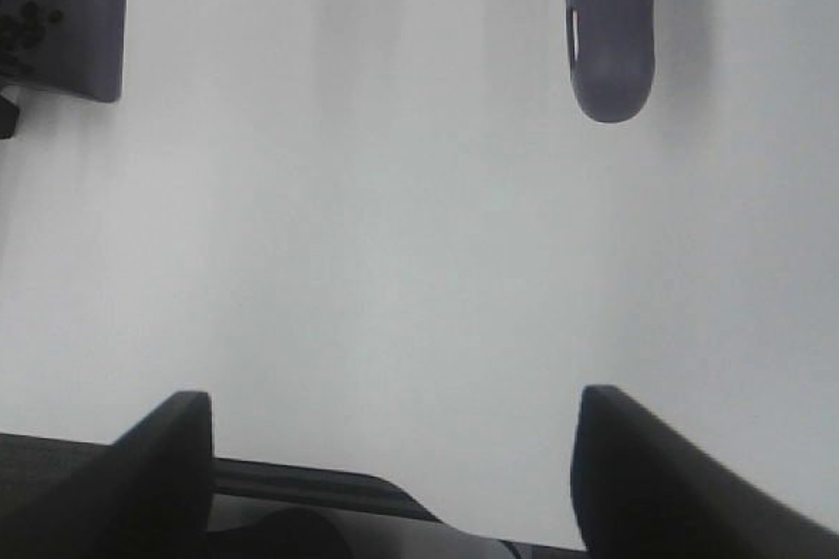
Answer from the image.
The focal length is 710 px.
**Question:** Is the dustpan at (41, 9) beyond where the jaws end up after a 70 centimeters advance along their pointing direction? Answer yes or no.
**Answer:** no

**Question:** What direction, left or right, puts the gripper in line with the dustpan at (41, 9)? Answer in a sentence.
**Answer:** To reach the dustpan at (41, 9), the hand has to go left.

